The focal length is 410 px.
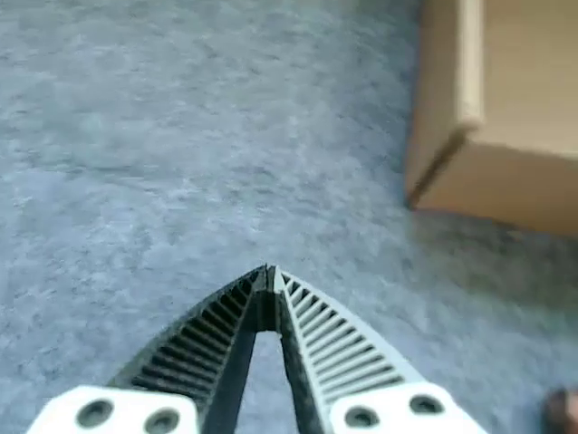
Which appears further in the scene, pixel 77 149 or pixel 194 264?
pixel 77 149

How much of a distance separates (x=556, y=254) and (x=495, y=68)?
105mm

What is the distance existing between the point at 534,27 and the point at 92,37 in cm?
25.2

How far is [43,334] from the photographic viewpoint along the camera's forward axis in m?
0.17

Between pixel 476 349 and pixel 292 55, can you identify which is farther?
pixel 292 55

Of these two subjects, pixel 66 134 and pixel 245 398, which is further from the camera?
pixel 66 134

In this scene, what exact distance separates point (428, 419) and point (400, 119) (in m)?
0.17

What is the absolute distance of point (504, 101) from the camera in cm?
21.3

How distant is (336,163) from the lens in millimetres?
200

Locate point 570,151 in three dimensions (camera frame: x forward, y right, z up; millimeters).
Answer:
(129, 89, 21)

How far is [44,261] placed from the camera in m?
0.18

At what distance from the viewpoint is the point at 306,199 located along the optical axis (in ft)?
0.63

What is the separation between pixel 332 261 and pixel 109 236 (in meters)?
0.10

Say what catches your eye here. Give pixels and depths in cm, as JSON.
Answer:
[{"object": "box", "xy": [488, 135], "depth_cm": 13.2}]

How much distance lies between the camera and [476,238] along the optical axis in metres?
0.18

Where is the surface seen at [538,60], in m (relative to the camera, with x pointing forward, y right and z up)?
(0.224, 0.137, 0.086)

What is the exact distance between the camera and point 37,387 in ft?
0.53

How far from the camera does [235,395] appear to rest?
9.9 centimetres
